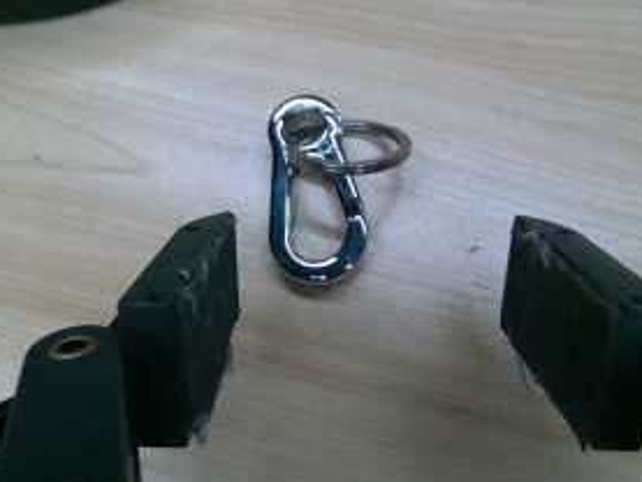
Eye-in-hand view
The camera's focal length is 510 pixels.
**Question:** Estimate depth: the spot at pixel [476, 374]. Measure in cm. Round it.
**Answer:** Roughly 11 cm.

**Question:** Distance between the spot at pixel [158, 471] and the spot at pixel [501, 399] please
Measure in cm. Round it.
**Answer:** Roughly 7 cm.

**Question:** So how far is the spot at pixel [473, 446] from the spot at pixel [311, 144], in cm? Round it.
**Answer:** Roughly 8 cm.

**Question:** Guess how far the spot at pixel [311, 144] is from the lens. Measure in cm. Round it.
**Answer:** Roughly 13 cm.

